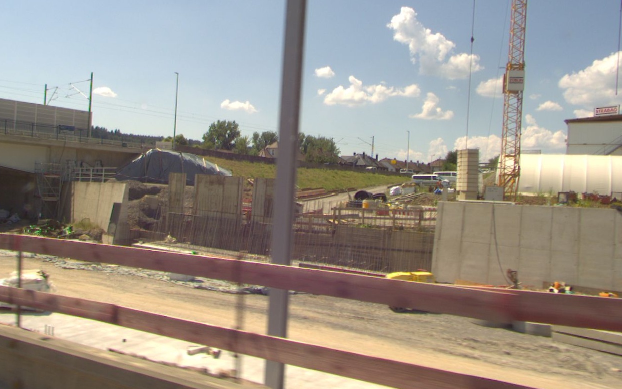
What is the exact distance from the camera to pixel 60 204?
43521 millimetres

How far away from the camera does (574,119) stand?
228 ft

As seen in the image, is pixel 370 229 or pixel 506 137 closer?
pixel 370 229

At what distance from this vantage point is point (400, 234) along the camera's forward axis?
3106 centimetres

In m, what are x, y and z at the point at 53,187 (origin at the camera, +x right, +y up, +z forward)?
(-24.75, 0.63, 44.71)

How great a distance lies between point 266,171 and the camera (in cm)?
6351

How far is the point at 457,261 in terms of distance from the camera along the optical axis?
85.7 feet

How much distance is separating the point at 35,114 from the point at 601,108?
73142mm

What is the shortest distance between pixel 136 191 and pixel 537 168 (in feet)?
134

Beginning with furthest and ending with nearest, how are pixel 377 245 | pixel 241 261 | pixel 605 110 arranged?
pixel 605 110, pixel 377 245, pixel 241 261

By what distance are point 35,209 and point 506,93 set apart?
43.4 metres

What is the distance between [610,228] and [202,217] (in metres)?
24.2

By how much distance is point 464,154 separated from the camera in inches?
1577

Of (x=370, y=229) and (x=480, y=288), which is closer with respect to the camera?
(x=480, y=288)

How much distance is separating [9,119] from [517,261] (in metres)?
52.6

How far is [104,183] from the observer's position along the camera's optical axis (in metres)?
39.0

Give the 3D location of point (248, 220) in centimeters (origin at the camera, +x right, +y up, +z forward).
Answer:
(-470, -181, 3579)

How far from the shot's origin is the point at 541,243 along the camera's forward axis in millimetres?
24845

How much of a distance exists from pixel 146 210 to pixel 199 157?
50.8 ft

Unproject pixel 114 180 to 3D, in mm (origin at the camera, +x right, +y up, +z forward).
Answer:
(-18275, 1256, 43856)

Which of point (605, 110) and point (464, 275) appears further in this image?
point (605, 110)

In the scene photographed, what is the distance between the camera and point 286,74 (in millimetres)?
6606

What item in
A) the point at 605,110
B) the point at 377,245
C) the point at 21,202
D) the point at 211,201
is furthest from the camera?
the point at 605,110
